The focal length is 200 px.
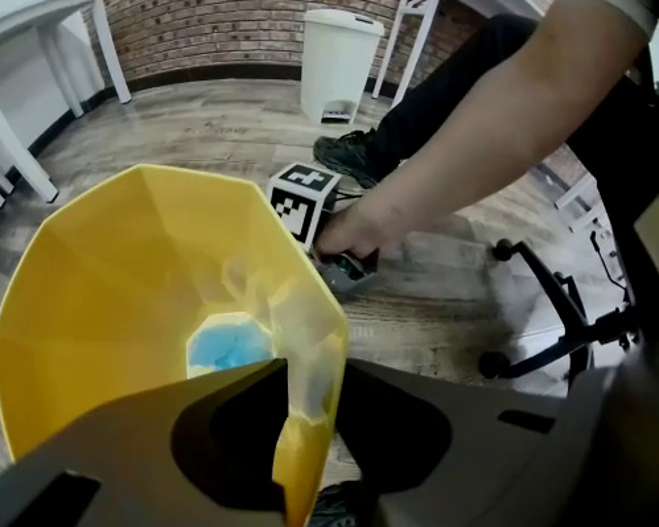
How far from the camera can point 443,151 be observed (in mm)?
165

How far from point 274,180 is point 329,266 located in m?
0.12

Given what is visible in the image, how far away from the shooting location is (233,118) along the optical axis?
624 millimetres

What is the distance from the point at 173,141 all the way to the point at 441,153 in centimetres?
80.2

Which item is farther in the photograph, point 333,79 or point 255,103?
point 255,103

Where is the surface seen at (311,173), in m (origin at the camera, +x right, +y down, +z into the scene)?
(-0.020, -0.105, 0.220)

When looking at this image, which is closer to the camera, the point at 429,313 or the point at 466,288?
the point at 429,313

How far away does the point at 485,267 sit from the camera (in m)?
0.53

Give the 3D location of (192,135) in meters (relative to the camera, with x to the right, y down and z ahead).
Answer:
(-0.480, -0.467, 0.539)

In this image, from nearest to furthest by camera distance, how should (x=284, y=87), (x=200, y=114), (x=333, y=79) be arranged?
1. (x=333, y=79)
2. (x=200, y=114)
3. (x=284, y=87)

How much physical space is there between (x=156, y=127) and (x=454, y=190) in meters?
1.02

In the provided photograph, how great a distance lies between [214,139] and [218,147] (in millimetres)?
60

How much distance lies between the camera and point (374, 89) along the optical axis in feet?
3.08

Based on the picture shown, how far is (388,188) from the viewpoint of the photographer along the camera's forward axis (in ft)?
0.65

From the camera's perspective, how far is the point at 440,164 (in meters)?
0.17

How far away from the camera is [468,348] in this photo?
40.7cm

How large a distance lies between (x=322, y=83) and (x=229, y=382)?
841 mm

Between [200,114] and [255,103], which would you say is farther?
[255,103]

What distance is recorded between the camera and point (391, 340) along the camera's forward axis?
37.8 cm

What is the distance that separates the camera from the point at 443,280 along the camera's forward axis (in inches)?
18.42

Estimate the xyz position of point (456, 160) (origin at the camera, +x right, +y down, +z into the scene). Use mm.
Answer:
(120, -95, 160)

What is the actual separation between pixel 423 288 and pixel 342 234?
31.0 cm

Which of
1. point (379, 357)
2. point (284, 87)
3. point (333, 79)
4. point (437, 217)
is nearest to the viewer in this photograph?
point (437, 217)
